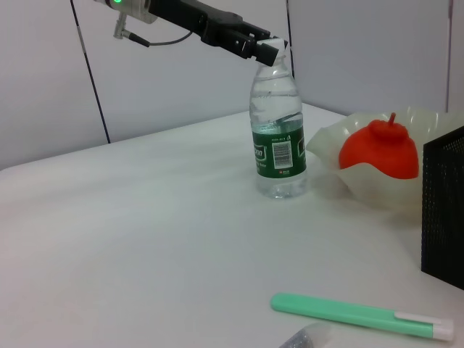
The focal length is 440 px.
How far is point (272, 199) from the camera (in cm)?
52.5
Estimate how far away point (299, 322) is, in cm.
32.6
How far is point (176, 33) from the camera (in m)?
0.835
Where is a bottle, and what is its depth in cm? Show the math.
Pixel: (276, 115)
Edge pixels: (270, 39), (282, 197)
Size in pixels = √((282 − 270)² + (197 − 39)²) = 158 px
Real size ≈ 17.8 cm
Distance = focal length × real size / size in pixels = 440 × 17.8 / 158 = 49.6 cm
